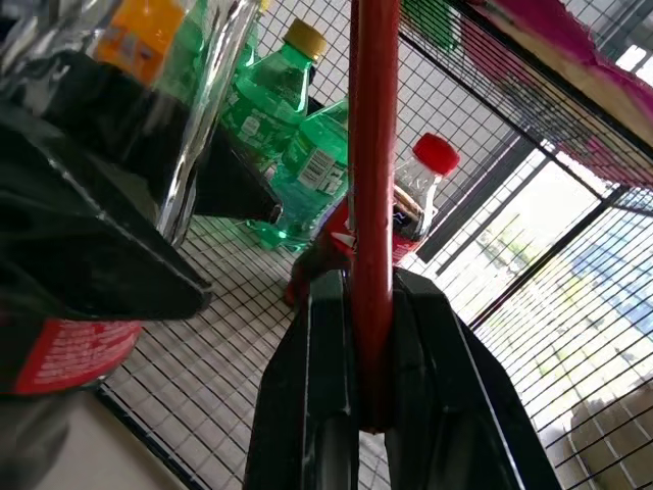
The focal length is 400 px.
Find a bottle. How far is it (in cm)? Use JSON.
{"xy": [266, 102], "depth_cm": 30.1}
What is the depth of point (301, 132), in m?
0.309
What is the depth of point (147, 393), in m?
0.180
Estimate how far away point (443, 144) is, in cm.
26.1
